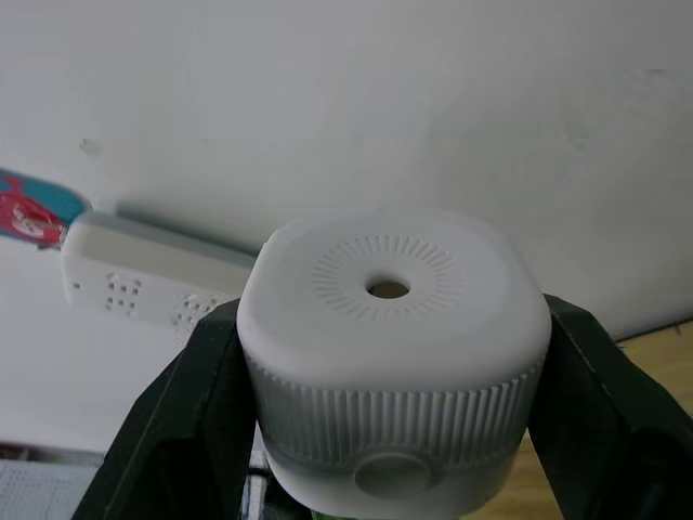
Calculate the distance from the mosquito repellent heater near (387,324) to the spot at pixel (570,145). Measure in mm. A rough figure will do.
144 millimeters

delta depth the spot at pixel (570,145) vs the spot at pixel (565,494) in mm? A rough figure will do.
101 millimeters

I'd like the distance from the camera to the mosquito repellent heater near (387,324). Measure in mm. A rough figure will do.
70 millimeters

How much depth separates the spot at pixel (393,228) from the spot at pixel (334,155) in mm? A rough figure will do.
90 millimeters

